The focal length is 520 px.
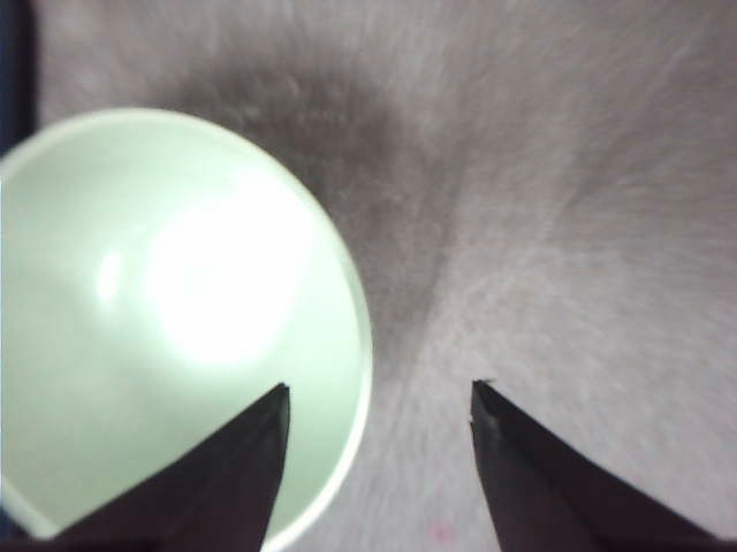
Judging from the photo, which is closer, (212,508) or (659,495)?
(212,508)

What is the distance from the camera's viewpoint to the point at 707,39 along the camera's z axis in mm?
168

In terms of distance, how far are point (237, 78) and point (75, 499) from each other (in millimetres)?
156

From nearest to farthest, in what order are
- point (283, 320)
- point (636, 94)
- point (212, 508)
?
point (212, 508) < point (636, 94) < point (283, 320)

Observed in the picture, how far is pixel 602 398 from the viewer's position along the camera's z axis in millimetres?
185

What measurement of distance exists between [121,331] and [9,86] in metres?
0.105

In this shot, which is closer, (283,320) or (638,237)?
(638,237)

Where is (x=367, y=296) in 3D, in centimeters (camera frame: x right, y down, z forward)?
(-0.4, 0.8, 19.6)

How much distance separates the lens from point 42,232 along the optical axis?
176 mm

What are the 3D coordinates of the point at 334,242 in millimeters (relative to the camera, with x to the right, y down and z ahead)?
(-12, -9, 136)

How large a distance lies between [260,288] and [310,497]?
0.271ft

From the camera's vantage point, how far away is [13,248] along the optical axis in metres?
0.171

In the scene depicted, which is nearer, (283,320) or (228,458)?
(228,458)

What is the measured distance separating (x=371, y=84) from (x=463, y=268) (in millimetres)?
74

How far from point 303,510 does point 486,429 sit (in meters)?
0.069

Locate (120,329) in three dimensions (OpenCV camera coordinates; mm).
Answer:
(-106, 23, 216)

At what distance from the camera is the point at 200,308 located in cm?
20.8

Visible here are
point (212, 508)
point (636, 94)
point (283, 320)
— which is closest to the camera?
point (212, 508)

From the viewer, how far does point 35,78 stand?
0.208 meters

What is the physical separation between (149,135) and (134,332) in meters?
0.096

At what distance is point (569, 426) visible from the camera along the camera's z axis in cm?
18.8

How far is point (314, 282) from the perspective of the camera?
0.628 ft

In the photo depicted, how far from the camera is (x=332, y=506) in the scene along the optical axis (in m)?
0.207
